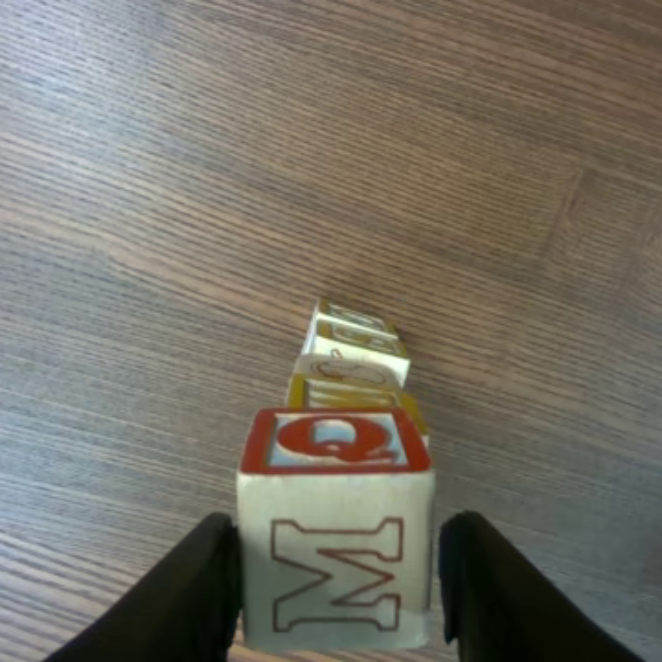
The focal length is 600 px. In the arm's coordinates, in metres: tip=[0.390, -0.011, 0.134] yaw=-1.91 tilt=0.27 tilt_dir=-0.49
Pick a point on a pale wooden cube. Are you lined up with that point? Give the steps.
Pale wooden cube: pixel (337, 467)
Where the gripper would land: (342, 543)
Gap right in the picture ≈ -0.001 m
Gap up in the picture ≈ 0.014 m
Picture right, in the arm's axes = (cos(yaw), sin(yaw)) = (cos(-1.91), sin(-1.91)) = (-0.333, -0.943)
Picture up, in the arm's axes = (-sin(yaw), cos(yaw)) = (0.943, -0.333)
Move = gap right × picture right + gap up × picture up = -0.001 × (-0.333, -0.943) + 0.014 × (0.943, -0.333) = (0.014, -0.004) m
Target = tip + move = (0.390, -0.011) + (0.014, -0.004) = (0.404, -0.015) m
Length of the move = √(0.014² + (-0.004)²) = 0.015 m
Lined up (within 0.02 m)? 0.015 < 0.02, so yes
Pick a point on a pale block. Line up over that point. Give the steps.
Pale block: pixel (341, 341)
Where the gripper would land: (342, 543)
Gap right in the picture ≈ 0.002 m
Gap up in the picture ≈ 0.015 m
Picture right, in the arm's axes = (cos(yaw), sin(yaw)) = (cos(-1.91), sin(-1.91)) = (-0.333, -0.943)
Picture up, in the arm's axes = (-sin(yaw), cos(yaw)) = (0.943, -0.333)
Move = gap right × picture right + gap up × picture up = 0.002 × (-0.333, -0.943) + 0.015 × (0.943, -0.333) = (0.013, -0.007) m
Target = tip + move = (0.390, -0.011) + (0.013, -0.007) = (0.403, -0.018) m
Length of the move = √(0.013² + (-0.007)²) = 0.015 m
Lined up before moving (within 0.02 m)? 0.015 < 0.02, so yes
